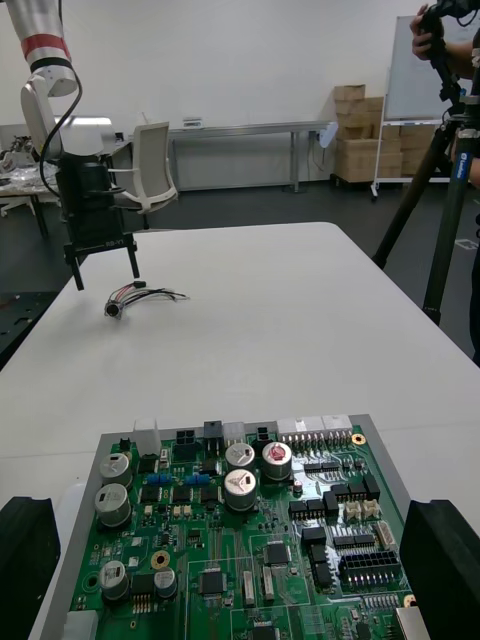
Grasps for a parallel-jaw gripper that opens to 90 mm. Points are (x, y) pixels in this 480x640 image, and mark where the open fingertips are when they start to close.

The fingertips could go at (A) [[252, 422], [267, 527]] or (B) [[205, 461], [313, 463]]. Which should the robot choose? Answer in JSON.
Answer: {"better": "B", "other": "slips"}

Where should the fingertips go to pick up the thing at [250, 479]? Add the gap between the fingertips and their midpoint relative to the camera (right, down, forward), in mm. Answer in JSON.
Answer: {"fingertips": [[208, 481], [310, 479]], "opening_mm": 60, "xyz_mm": [15, 94, 232]}

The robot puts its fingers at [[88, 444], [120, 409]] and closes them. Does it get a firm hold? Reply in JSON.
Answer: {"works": false, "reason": "misses"}

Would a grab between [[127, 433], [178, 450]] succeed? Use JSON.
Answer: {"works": true}

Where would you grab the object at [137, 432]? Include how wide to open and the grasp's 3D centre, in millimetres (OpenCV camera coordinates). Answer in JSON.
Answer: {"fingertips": [[139, 468], [168, 428]], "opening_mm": 35, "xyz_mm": [-52, 82, 254]}

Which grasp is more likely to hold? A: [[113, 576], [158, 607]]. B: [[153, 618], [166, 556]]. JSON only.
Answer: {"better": "B", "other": "too_narrow"}

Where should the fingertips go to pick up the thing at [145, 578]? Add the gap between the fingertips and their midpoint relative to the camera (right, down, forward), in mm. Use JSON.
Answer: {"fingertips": [[90, 577], [191, 594]], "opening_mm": 51, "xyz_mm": [-45, 126, 185]}

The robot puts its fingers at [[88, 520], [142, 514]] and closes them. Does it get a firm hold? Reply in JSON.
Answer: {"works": true}

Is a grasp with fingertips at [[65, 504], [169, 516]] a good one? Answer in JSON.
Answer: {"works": true}

